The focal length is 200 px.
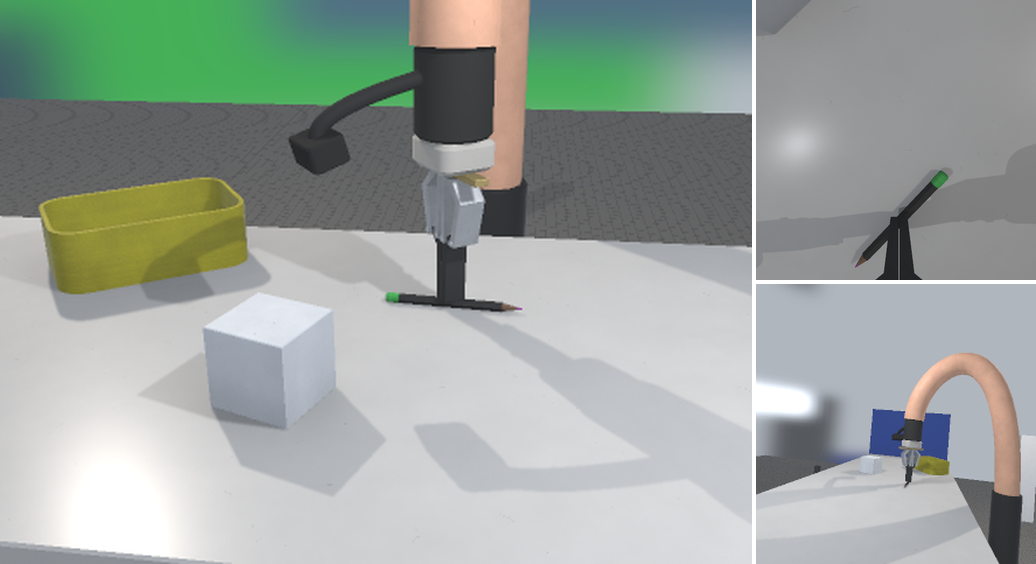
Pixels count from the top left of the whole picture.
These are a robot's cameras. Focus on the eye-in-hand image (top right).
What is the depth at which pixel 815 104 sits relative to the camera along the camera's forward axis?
15.0 centimetres

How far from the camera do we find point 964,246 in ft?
0.60

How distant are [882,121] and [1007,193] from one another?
0.399 feet

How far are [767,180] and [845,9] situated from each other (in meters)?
0.15

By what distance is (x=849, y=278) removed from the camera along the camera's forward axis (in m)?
0.20

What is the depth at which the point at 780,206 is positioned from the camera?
0.18 m

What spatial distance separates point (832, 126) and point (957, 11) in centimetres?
12.0

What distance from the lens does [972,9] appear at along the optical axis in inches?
5.09

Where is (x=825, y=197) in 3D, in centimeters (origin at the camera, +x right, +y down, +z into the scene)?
(-6.2, 5.1, 17.2)

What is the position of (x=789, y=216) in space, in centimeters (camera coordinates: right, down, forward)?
(-9.7, 6.9, 17.9)

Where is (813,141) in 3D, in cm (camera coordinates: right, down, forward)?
(-6.6, 0.1, 15.8)

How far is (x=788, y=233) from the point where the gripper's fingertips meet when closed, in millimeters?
105

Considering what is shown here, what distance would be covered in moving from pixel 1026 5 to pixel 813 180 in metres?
0.20

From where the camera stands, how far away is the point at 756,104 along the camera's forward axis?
0.496ft

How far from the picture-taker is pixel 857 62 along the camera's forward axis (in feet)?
0.46

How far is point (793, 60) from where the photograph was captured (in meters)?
0.14

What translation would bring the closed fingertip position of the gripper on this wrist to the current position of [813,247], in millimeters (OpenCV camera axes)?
(-80, 28, 20)

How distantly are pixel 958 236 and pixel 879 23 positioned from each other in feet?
0.61

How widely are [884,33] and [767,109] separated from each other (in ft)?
0.34

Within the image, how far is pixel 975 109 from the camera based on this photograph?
147 mm
